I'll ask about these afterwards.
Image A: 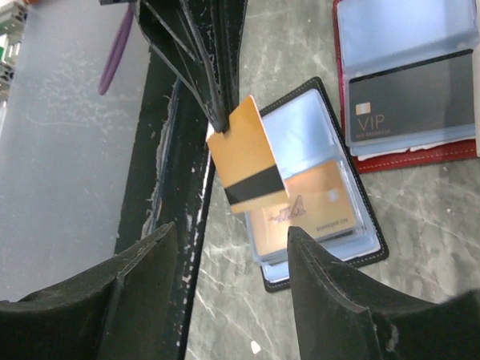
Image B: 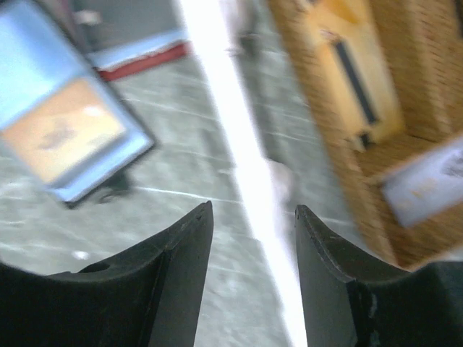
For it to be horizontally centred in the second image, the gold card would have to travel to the right.
